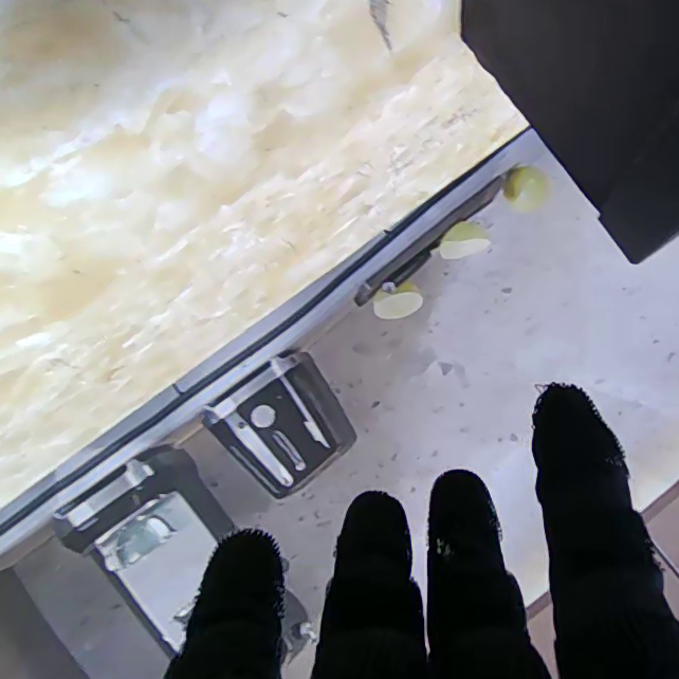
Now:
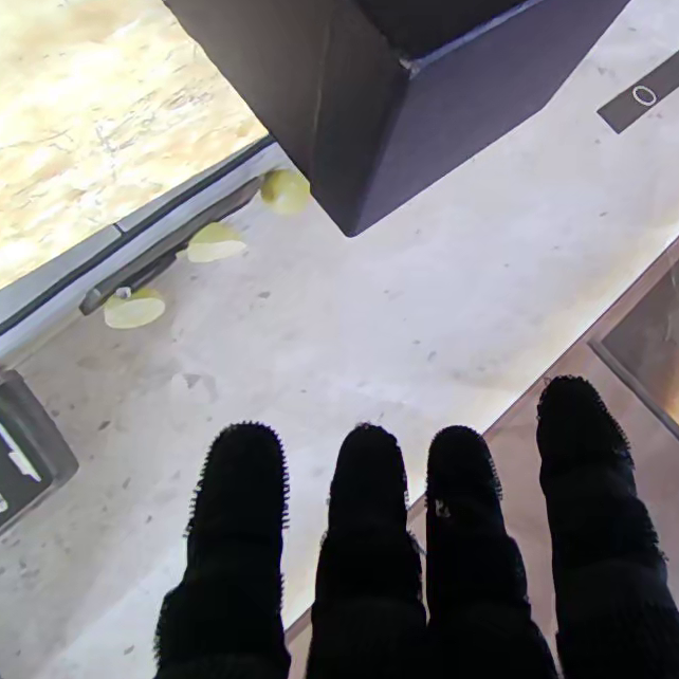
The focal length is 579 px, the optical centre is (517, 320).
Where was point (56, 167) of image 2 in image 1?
[357, 190]
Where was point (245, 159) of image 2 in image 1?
[490, 158]
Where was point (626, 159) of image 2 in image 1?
out of view
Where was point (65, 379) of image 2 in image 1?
[346, 361]
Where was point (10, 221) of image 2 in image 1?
[319, 236]
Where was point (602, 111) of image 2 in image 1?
out of view
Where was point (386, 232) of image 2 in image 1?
hidden
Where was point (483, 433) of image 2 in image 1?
out of view
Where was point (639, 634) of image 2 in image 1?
on the gripper
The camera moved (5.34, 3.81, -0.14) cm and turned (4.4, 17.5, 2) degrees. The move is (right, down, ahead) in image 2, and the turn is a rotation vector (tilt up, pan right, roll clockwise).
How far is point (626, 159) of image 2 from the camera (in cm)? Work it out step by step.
Same point in image 1: out of view, so can't triangulate
Depth ≈ 64.1 cm
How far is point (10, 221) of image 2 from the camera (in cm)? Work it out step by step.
Same point in image 1: (319, 236)
Lens distortion: too large to triangulate
Depth ≈ 35.0 cm
